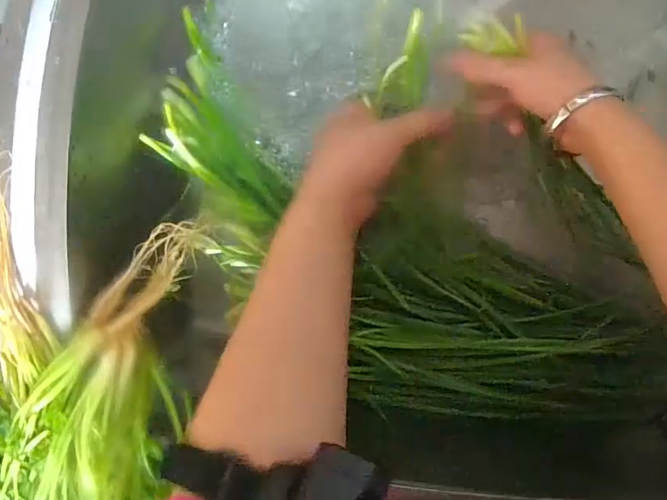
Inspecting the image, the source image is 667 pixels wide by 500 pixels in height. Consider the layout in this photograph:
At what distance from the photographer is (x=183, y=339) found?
0.42 meters

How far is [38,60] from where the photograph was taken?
0.807ft

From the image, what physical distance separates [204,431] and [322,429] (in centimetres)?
6.3

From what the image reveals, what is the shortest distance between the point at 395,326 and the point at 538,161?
6.30 inches

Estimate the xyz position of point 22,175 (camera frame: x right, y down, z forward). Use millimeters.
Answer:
(-200, -54, 261)

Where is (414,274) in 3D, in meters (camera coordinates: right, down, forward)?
(0.055, 0.017, 0.330)

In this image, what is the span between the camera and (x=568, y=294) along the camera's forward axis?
31.7 cm

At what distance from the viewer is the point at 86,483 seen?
24.7 centimetres

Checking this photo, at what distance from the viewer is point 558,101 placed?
259 millimetres

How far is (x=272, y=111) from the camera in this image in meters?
0.34

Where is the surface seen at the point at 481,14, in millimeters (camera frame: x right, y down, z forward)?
(95, -169, 300)

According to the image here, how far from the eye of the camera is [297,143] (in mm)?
340

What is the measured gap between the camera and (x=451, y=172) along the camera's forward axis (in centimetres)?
33.4

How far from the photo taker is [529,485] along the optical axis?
0.28 m
